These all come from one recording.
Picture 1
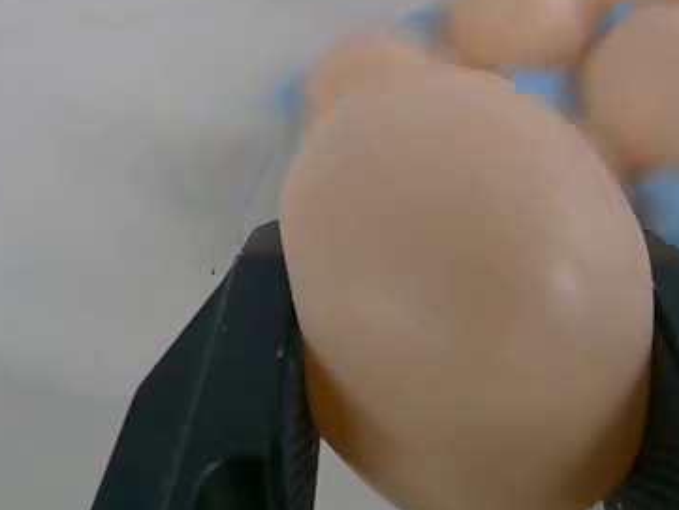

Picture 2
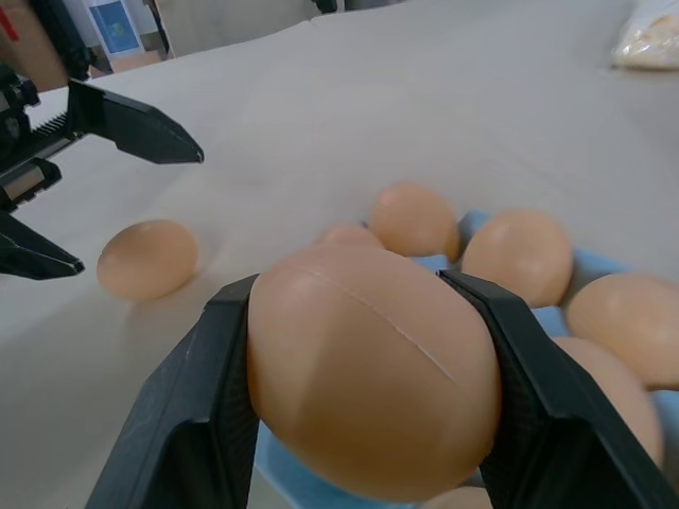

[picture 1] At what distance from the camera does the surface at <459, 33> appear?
18.4 centimetres
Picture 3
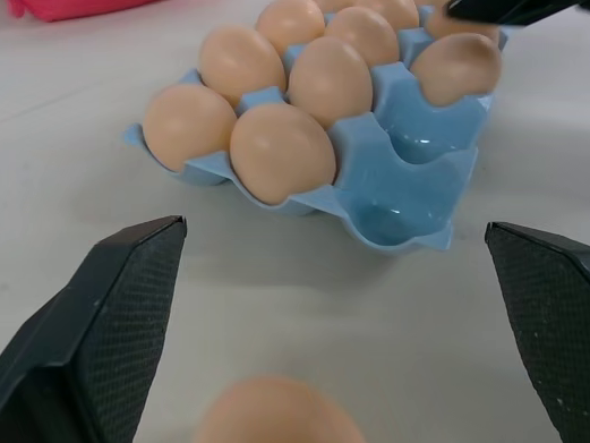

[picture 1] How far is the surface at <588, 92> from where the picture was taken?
16.6 centimetres
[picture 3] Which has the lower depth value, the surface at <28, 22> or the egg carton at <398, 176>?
the egg carton at <398, 176>
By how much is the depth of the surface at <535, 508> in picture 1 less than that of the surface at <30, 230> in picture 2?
8.9 centimetres
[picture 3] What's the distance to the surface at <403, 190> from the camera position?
17.7 centimetres
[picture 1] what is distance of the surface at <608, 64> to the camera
16.3 centimetres
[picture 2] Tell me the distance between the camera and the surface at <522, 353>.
6.4 centimetres
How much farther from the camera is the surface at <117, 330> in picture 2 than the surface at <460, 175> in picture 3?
5.6 centimetres
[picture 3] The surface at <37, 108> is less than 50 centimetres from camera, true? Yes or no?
yes
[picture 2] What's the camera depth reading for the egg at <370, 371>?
6.2 centimetres
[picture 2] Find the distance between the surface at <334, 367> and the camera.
6.3 centimetres
